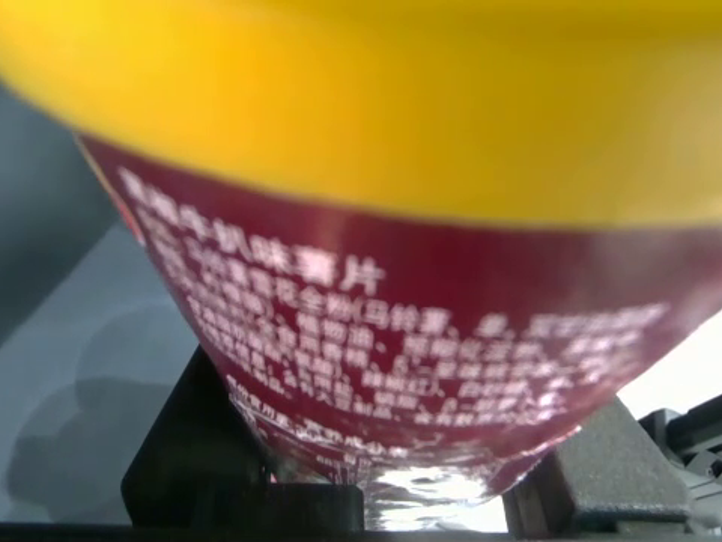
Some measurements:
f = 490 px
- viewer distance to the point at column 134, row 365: 0.271 meters
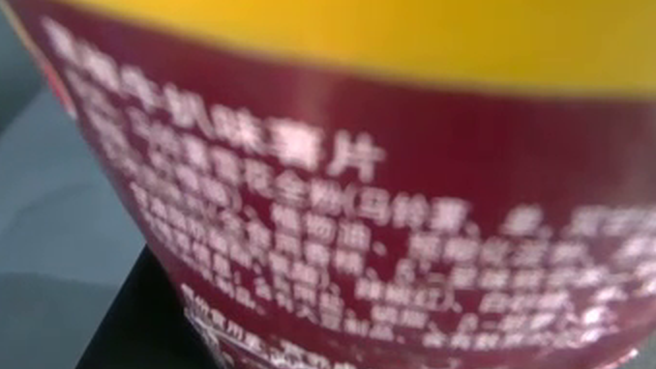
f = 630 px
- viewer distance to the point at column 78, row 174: 0.299 meters
